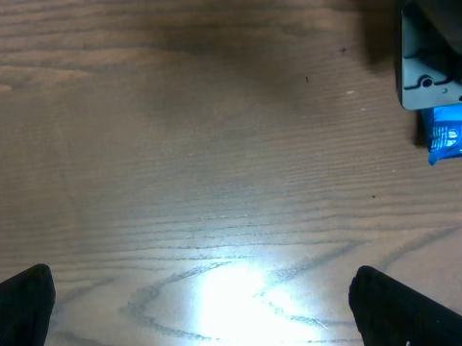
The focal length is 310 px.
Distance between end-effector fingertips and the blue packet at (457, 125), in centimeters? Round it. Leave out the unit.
25
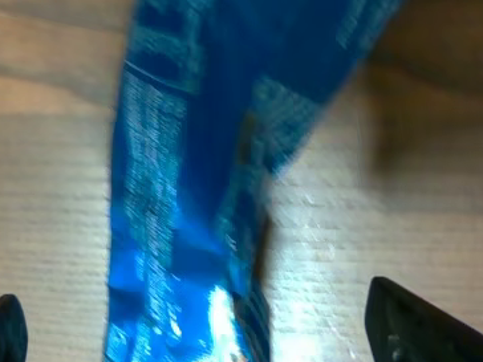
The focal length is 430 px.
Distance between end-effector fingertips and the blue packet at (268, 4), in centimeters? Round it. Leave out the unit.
7
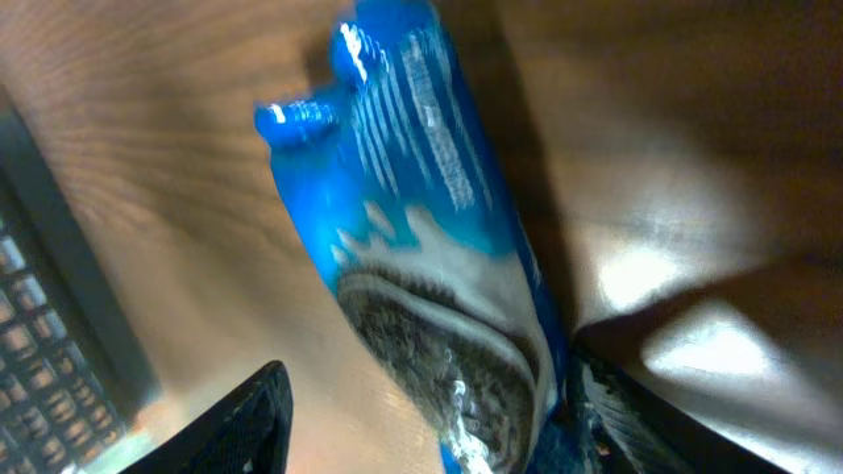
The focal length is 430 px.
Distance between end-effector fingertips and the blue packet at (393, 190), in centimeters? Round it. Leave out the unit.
5
